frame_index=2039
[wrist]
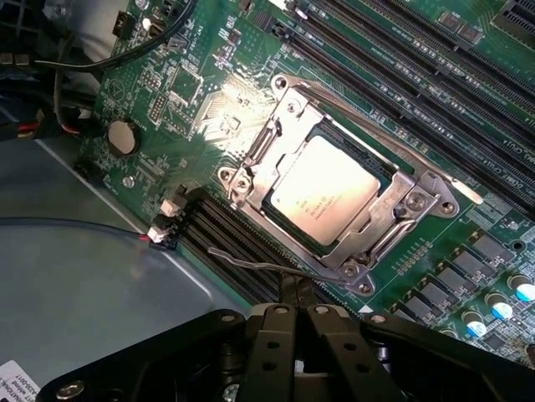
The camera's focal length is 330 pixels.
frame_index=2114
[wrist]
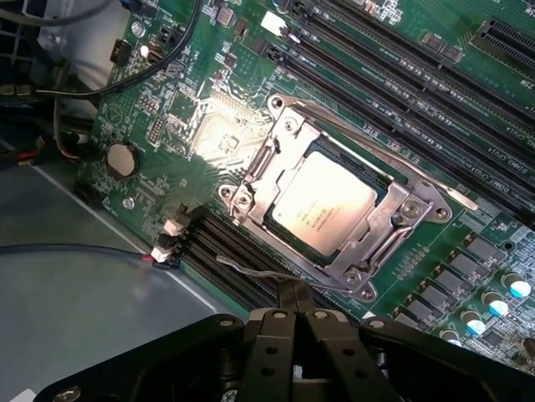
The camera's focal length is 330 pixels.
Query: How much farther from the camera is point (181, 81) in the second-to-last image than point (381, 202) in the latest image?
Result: 0.9 inches
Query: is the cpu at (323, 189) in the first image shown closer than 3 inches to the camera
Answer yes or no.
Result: no
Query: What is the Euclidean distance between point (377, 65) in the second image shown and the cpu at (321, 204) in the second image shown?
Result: roughly 2.7 inches
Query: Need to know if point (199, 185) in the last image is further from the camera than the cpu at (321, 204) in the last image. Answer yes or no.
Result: yes
